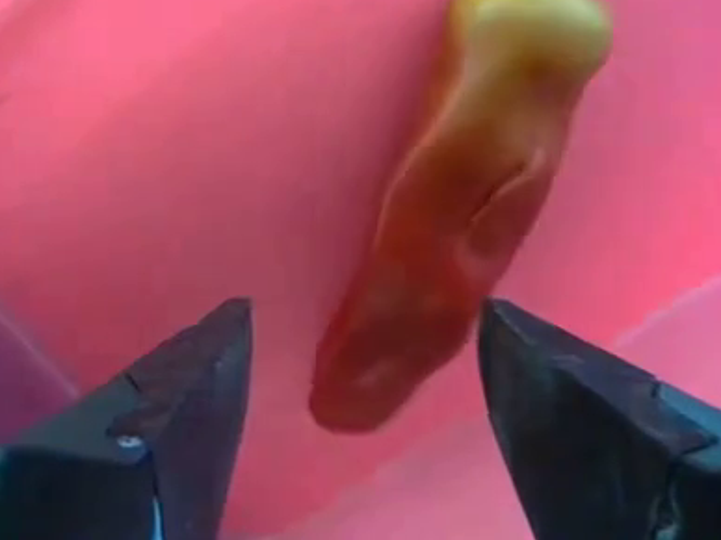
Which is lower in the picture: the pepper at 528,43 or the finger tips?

the finger tips

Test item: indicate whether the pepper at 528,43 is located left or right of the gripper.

right

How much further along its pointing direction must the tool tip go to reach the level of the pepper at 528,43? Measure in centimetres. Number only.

2.3

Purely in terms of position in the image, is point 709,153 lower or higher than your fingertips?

higher

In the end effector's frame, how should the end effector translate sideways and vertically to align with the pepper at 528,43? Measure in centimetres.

3.5 to the right, 4.8 up

